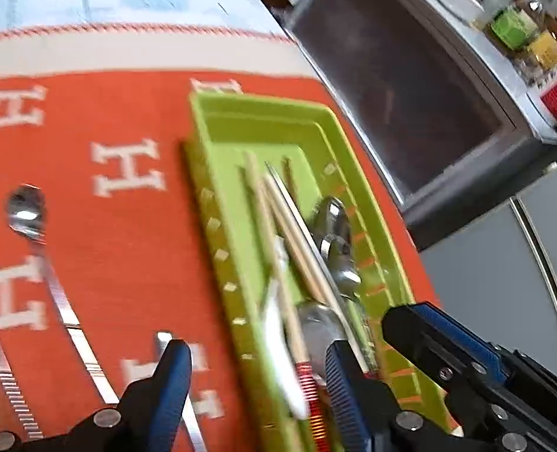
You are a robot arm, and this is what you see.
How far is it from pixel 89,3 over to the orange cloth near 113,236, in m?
approximately 0.290 m

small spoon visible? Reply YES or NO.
YES

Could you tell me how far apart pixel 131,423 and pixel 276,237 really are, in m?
approximately 0.177 m

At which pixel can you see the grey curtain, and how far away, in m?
There isn't a grey curtain in this view.

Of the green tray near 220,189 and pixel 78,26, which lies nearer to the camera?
the green tray near 220,189

